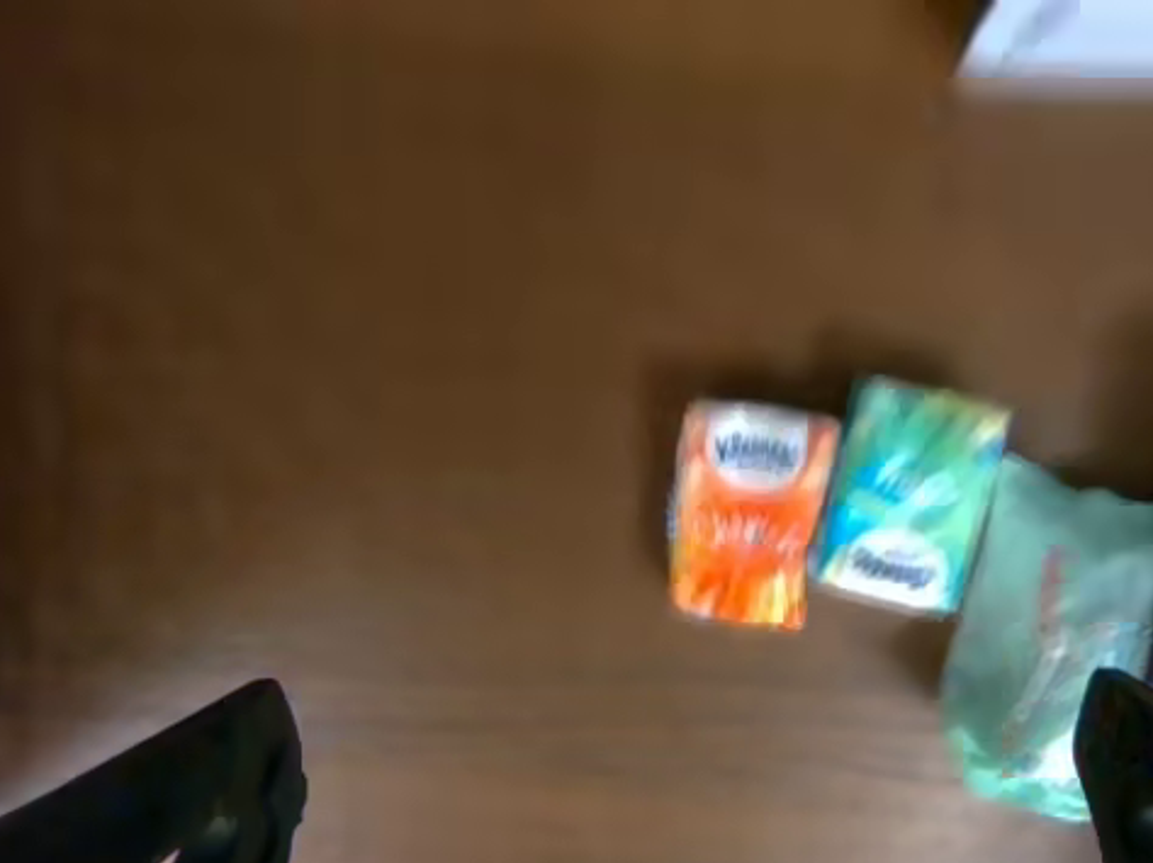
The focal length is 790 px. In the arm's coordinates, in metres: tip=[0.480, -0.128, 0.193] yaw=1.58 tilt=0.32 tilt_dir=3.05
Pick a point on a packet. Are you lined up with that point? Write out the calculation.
Packet: at (757, 448)
Going straight down, the gripper lands at: (675, 464)
Gap right in the image ≈ 0.028 m
Gap up in the image ≈ 0.007 m
Image right, in the arm's axes = (cos(yaw), sin(yaw)) = (cos(1.58), sin(1.58)) = (-0.009, 1.000)
Image up, in the arm's axes = (-sin(yaw), cos(yaw)) = (-1.000, -0.009)
Move = gap right × image right + gap up × image up = 0.028 × (-0.009, 1.000) + 0.007 × (-1.000, -0.009) = (-0.007, 0.028) m
New position = tip + move = (0.480, -0.128) + (-0.007, 0.028) = (0.473, -0.100) m
Length of the move = √((-0.007)² + 0.028²) = 0.029 m
Lined up (within 0.02 m)? 0.029 ≥ 0.02, so no
